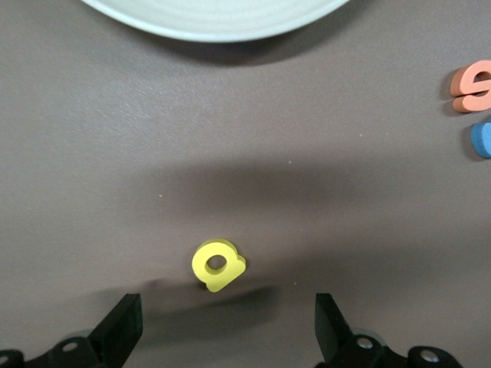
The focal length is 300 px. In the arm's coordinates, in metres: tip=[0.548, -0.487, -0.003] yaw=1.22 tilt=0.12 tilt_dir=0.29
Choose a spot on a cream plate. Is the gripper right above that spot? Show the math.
Cream plate: pixel (203, 21)
Where the gripper would land: (229, 293)
Error right in the image ≈ -0.007 m
Error up in the image ≈ 0.142 m
Image right, in the arm's axes = (cos(yaw), sin(yaw)) = (cos(1.22), sin(1.22)) = (0.344, 0.939)
Image up, in the arm's axes = (-sin(yaw), cos(yaw)) = (-0.939, 0.344)
Move = error right · image right + error up · image up = -0.007 · (0.344, 0.939) + 0.142 · (-0.939, 0.344) = (-0.136, 0.042) m
New position = tip + move = (0.548, -0.487) + (-0.136, 0.042) = (0.412, -0.445) m
Distance to move = √((-0.136)² + 0.042²) = 0.142 m
Lined up (within 0.02 m)? 0.142 ≥ 0.02, so no
